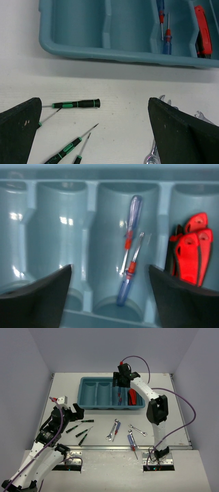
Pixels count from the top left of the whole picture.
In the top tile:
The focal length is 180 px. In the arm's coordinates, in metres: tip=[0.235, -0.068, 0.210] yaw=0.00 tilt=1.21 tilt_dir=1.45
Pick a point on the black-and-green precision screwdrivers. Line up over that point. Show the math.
Black-and-green precision screwdrivers: pixel (76, 104)
Where the gripper would land: (64, 122)
Error right in the image ~ 0.022 m
Error up in the image ~ 0.037 m
Image right, in the arm's axes = (cos(yaw), sin(yaw)) = (cos(0.00), sin(0.00)) = (1.000, 0.000)
Image up, in the arm's axes = (-sin(yaw), cos(yaw)) = (0.000, 1.000)
Move = error right * image right + error up * image up = 0.022 * (1.000, 0.000) + 0.037 * (0.000, 1.000) = (0.022, 0.037) m
Target = tip + move = (0.235, -0.068) + (0.022, 0.037) = (0.257, -0.031) m
Length of the move = sqrt(0.022**2 + 0.037**2) = 0.043 m
Lined up already (within 0.02 m)? 0.043 >= 0.02, so no
